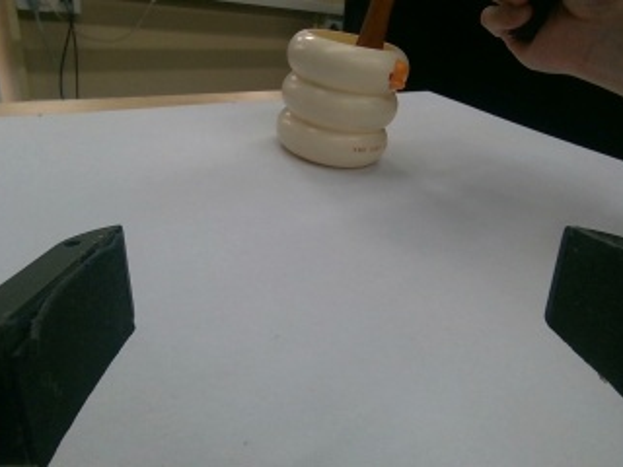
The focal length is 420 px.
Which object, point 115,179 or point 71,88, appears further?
point 71,88

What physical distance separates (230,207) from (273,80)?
168.4cm

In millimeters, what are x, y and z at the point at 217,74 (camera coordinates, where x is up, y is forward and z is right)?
(631, 1665, -377)

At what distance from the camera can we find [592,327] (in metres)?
0.085

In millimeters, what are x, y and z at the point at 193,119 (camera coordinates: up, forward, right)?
(114, 417, -118)

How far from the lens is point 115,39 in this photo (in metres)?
1.390

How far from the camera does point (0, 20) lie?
4.139 ft

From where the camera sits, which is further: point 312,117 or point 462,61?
point 462,61

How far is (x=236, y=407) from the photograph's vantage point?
15.9 cm

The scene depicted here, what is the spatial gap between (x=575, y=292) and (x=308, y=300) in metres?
0.143

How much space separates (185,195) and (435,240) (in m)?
0.174

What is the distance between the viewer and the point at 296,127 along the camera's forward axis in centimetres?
36.4

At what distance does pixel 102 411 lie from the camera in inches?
5.79

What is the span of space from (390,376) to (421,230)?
143mm

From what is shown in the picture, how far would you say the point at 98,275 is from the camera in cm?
7.6

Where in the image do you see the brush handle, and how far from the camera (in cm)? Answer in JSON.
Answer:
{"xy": [376, 22], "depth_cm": 35.3}

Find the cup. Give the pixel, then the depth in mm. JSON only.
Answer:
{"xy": [335, 96], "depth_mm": 339}

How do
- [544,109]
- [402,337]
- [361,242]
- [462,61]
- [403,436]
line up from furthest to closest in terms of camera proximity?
[462,61]
[544,109]
[361,242]
[402,337]
[403,436]

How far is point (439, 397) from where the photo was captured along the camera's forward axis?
0.181 m
